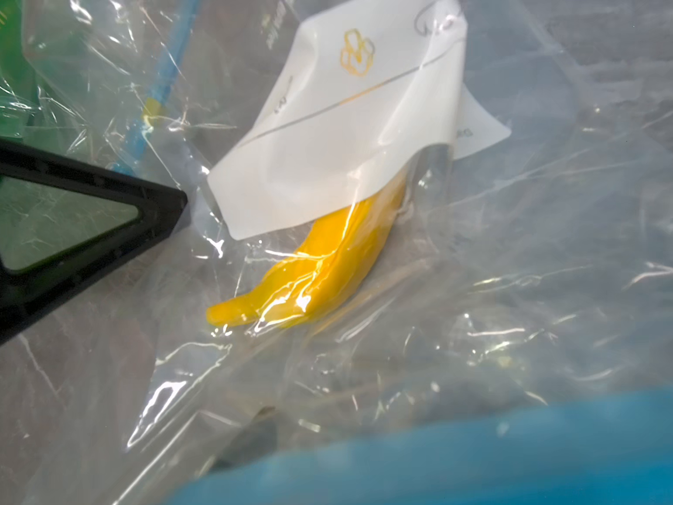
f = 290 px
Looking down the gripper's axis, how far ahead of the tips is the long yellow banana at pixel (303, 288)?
Only counting the approach direction, the long yellow banana at pixel (303, 288) is forward of the fingertip plane by 3.8 centimetres.

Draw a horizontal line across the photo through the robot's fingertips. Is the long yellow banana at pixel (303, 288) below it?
No.

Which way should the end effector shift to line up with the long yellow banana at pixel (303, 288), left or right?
Relative to the gripper, the long yellow banana at pixel (303, 288) is on the left.

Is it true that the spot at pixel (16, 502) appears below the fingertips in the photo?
Yes.

